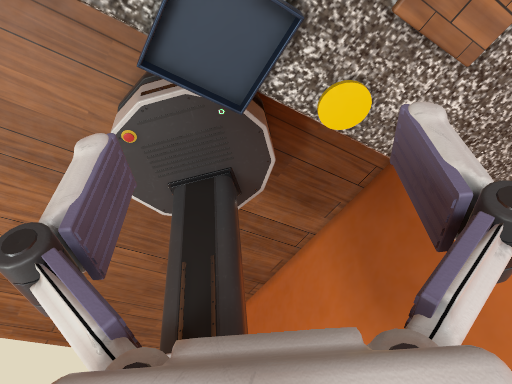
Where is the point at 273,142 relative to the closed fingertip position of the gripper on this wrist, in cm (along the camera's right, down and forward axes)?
(7.3, -19.1, 143.6)

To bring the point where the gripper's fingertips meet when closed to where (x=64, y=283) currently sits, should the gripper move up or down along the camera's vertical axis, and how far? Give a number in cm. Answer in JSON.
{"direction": "down", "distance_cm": 3.8}

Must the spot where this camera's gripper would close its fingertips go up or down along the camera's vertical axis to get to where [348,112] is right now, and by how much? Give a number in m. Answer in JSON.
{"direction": "up", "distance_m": 0.108}

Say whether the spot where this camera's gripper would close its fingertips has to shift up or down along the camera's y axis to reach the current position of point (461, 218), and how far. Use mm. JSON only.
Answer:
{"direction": "down", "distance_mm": 24}

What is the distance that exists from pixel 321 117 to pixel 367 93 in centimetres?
7.7

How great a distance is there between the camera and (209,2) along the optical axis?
46.2 centimetres

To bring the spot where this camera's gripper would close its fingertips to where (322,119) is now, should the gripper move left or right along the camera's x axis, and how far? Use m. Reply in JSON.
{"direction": "right", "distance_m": 0.104}

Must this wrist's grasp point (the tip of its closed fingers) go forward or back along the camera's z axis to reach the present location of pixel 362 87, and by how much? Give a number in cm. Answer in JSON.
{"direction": "forward", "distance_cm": 42.5}

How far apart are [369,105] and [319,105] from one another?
0.08 meters

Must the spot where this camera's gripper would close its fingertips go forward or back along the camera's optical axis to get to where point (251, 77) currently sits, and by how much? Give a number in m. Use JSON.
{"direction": "forward", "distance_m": 0.401}

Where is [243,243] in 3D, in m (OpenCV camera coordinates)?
(-0.068, 0.278, 2.022)

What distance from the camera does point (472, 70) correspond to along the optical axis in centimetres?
56.7

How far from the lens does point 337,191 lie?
1813 mm

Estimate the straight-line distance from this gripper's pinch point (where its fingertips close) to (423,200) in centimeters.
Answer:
5.8

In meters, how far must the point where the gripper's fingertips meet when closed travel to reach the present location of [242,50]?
0.41

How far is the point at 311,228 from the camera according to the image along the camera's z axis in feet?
6.53

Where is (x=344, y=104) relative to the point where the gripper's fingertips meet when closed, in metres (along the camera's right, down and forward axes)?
(0.136, -0.118, 0.443)

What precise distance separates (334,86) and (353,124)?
0.263 ft

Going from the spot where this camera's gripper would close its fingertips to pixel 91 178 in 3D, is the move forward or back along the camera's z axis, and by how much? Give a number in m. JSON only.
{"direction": "back", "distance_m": 0.024}

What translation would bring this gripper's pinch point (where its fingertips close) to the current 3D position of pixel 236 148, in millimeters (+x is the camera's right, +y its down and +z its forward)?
(-66, -129, 1122)
